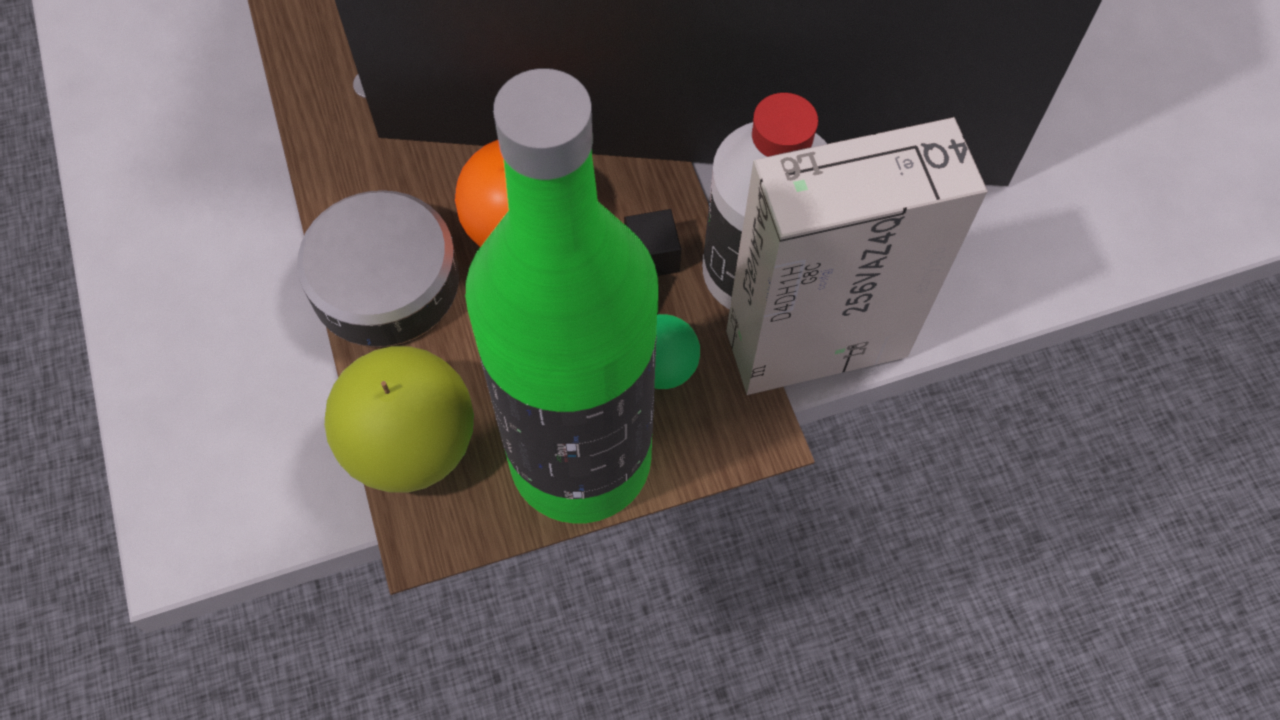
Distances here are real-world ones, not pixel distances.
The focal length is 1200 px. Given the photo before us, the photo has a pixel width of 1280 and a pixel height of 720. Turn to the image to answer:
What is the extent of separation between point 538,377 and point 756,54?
0.257m

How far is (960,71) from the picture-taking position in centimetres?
62.9

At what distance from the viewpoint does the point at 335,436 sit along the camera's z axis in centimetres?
59.0

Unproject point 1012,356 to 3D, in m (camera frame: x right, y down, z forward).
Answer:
(0.216, -0.002, 0.698)

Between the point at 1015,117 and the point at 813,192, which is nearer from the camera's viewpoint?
the point at 813,192

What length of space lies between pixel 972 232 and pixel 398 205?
332mm

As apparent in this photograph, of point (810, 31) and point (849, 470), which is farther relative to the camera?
point (849, 470)

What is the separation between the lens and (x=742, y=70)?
0.644 metres

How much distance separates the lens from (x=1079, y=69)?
0.759m

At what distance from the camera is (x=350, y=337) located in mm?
660

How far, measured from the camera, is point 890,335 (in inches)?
24.97

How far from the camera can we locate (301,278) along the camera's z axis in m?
0.652

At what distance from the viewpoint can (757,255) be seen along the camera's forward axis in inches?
21.97

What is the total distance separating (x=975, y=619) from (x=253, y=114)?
1115 millimetres

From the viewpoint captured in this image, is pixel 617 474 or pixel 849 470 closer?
pixel 617 474

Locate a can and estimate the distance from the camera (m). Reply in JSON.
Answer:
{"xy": [379, 268], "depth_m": 0.651}

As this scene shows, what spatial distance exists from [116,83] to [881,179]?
498 mm

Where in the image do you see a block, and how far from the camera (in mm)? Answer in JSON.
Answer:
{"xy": [658, 239], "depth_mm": 669}

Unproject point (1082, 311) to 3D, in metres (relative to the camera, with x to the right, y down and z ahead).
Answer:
(0.252, -0.028, 0.685)
